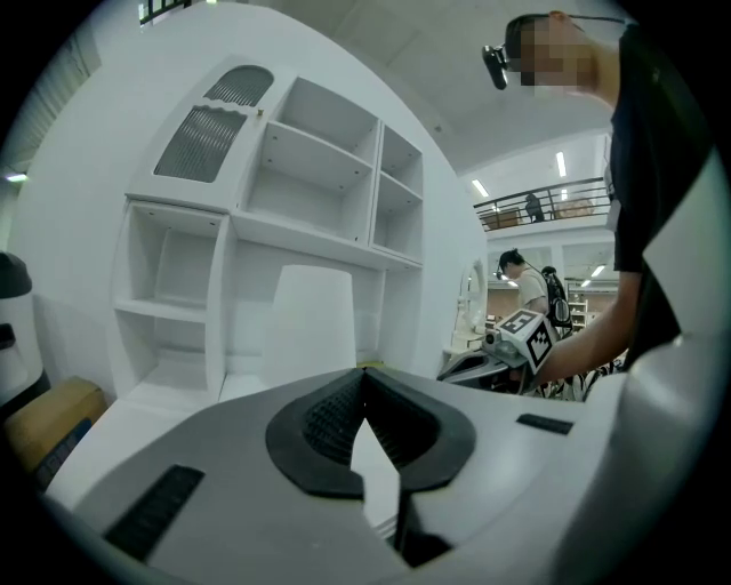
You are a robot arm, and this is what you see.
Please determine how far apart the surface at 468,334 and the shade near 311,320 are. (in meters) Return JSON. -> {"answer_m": 1.640}
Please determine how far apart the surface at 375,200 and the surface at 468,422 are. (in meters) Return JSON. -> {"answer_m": 0.625}
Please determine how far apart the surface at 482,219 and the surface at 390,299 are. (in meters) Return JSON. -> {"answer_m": 4.177}
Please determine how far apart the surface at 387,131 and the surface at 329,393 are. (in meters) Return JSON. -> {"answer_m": 0.949}
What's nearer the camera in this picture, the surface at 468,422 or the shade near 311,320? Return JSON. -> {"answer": "surface at 468,422"}
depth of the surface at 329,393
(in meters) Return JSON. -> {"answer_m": 0.077}
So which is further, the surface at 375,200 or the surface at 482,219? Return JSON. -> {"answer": "surface at 482,219"}
